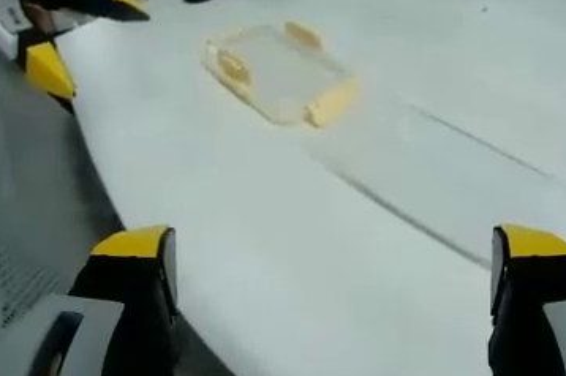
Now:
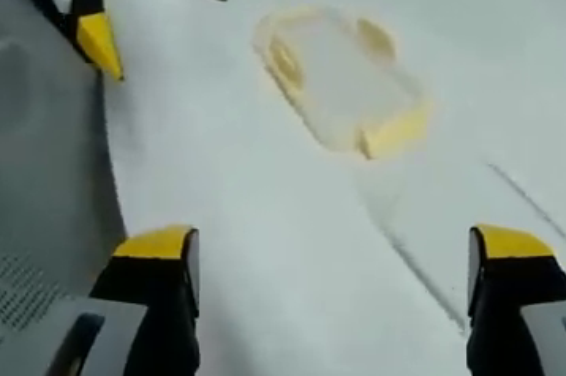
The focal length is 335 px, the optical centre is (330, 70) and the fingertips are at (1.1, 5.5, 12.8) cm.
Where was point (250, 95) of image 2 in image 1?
[203, 100]
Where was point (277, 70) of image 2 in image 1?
[226, 77]
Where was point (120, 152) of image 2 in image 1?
[101, 160]
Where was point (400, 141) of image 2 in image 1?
[342, 110]
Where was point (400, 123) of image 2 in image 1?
[338, 97]
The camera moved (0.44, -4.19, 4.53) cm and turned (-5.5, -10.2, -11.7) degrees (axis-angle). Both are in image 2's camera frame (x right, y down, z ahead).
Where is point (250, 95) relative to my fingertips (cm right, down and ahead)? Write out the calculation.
In image 1: (203, 100)
Lens distortion: small
Without the rotation = (203, 100) rotated by (5.5, 10.2, 11.7) degrees = (267, 48)
Disparity in y = 48 - 95 = -47 px
Pixels from centre = 48 - 70 = -22 px
Depth = (focal length × move down - pixels from centre × move ahead) / disparity = (335 × (-4.19) - (-22) × 4.53) / (-47) = (-1403.65 - (-99.66)) / (-47) = -1303.99 / (-47) = 27.7 cm
Right of the camera ≈ -6.8 cm
Down from the camera ≈ 2.1 cm
From the fingertips = (right, down, depth) - fingertips = (-6.8, 2.1, 27.7) - (1.1, 5.5, 12.8) = (-7.9, -3.4, 14.9) cm
Between the fingers? no
